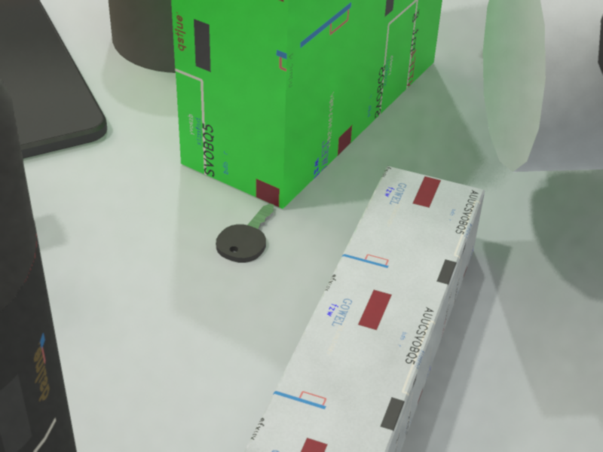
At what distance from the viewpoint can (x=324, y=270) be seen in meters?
0.46

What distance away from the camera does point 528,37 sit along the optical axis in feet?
1.27

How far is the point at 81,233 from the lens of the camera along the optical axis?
473mm

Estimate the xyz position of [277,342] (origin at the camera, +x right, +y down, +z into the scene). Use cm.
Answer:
(-1.0, 4.8, 42.7)

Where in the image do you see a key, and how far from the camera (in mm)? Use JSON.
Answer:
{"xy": [244, 238], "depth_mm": 469}

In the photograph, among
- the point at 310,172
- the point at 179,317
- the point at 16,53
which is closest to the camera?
the point at 179,317

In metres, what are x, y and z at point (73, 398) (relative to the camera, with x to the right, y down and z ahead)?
(-0.088, 0.067, 0.402)

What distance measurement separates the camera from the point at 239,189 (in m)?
0.50

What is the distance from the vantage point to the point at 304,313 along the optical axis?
44.0 cm

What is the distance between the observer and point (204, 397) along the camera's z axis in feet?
1.33

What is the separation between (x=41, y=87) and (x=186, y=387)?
8.38 inches

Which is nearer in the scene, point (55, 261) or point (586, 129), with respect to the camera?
point (586, 129)

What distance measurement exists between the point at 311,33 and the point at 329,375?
0.509ft

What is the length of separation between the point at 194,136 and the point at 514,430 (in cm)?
20.3

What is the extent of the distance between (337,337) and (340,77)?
153mm

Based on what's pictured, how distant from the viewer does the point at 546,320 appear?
1.448ft

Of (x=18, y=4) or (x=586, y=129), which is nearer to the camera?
(x=586, y=129)

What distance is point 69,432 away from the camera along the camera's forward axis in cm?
29.1
